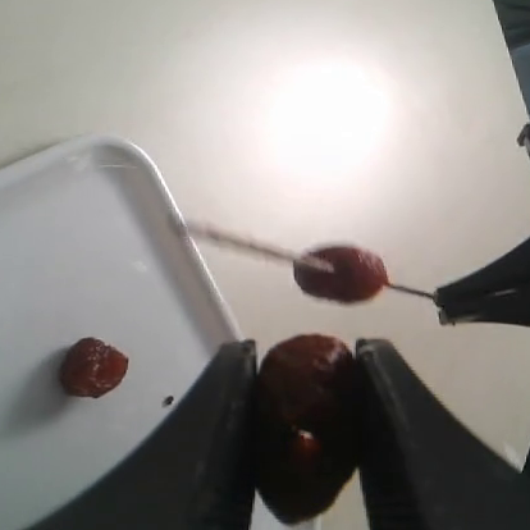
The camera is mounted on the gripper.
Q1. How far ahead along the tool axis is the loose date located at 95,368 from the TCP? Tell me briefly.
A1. It's 11.6 centimetres.

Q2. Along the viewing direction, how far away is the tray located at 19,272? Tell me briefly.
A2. The camera is 25.5 centimetres from the tray.

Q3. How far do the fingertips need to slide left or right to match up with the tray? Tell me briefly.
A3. About 11.3 centimetres to the left.

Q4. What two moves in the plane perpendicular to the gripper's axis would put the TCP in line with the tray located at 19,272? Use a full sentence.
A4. It's 11.3 centimetres to the left and 3.8 centimetres down in the gripper's frame.

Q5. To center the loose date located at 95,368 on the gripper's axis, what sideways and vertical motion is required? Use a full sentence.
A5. It's 8.3 centimetres to the left and 7.4 centimetres down in the gripper's frame.

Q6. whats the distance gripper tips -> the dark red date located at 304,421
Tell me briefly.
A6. Approximately 2.1 centimetres.

